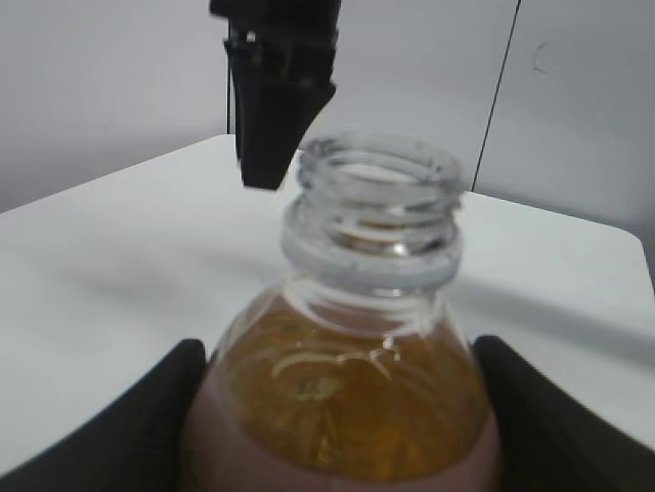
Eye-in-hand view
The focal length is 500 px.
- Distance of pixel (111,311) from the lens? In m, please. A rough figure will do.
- It's about 0.33 m away.
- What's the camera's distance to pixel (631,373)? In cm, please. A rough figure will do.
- 34 cm from the camera.
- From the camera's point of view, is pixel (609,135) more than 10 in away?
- yes
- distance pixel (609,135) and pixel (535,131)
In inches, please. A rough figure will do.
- 3 in
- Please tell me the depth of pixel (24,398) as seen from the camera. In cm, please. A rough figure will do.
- It's 27 cm away.
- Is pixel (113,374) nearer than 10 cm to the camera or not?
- no
